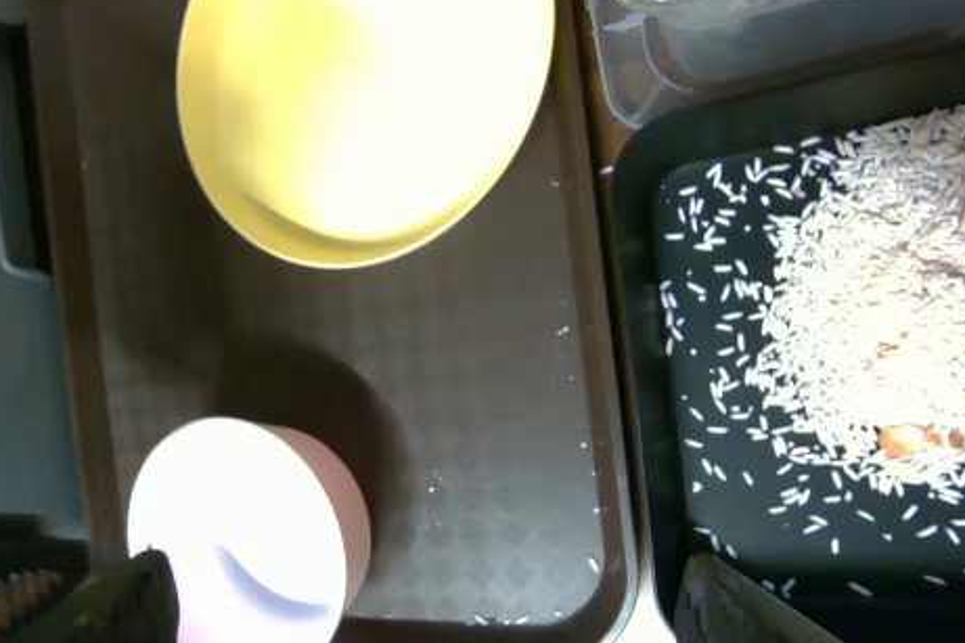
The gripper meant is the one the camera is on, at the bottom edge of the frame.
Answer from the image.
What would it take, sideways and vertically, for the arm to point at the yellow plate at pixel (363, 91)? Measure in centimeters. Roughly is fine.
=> left 3 centimetres, up 6 centimetres
